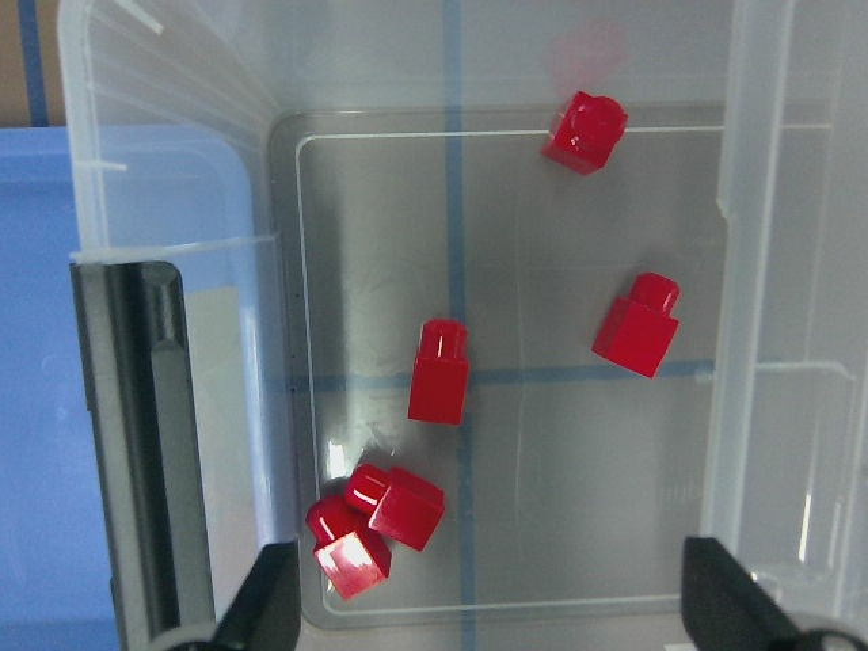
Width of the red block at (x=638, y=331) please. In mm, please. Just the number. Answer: 38
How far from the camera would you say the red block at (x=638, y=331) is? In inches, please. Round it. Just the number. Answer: 14
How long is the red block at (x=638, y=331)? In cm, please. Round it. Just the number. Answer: 6
